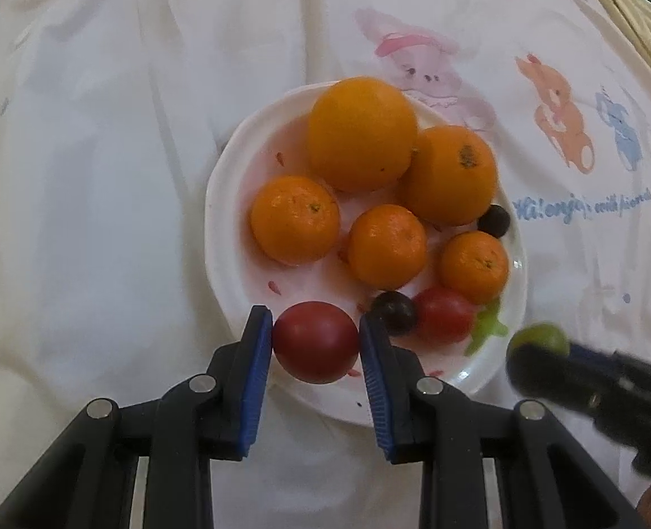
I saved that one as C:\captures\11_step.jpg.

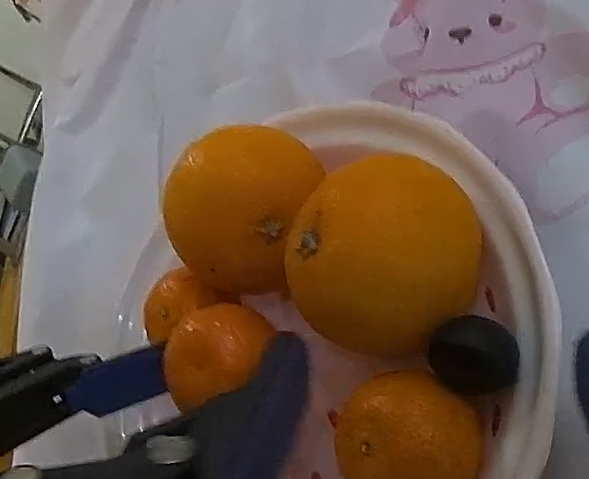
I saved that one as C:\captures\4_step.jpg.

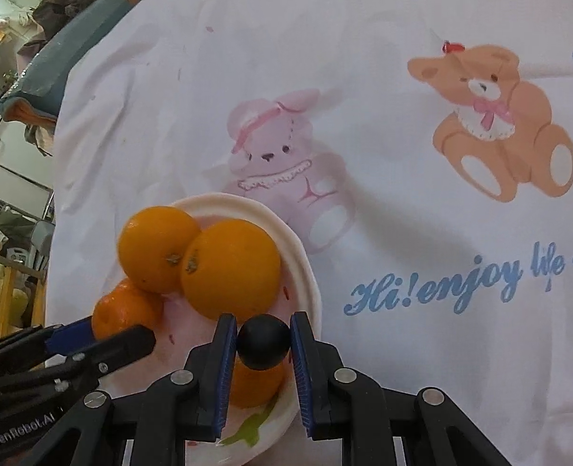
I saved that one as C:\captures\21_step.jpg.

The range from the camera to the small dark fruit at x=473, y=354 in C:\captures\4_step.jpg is 138 mm.
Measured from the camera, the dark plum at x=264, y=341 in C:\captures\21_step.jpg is 113 mm away.
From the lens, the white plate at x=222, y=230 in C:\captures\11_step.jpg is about 152 mm away.
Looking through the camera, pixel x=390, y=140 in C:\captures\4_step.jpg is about 187 mm away.
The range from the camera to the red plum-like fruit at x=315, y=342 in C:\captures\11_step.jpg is 115 mm.
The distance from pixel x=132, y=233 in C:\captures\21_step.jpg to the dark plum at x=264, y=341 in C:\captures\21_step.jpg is 122 mm.
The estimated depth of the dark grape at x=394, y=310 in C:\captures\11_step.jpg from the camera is 174 mm.
